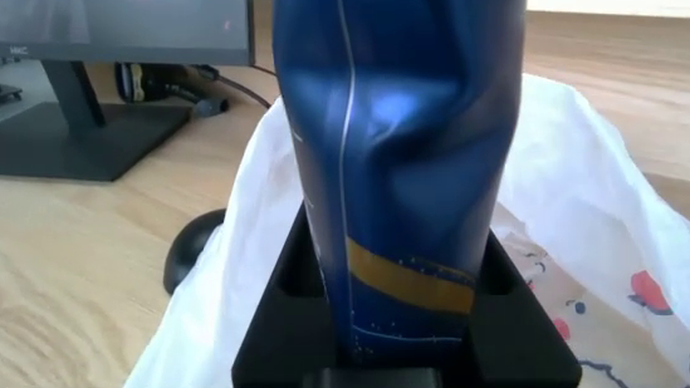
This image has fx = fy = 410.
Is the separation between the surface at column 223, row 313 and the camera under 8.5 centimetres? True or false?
false
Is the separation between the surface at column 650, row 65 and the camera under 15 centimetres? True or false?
false
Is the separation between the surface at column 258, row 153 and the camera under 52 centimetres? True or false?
true
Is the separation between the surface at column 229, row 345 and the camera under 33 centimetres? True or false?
true
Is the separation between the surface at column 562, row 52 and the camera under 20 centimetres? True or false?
false
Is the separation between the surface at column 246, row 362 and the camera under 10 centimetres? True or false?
true
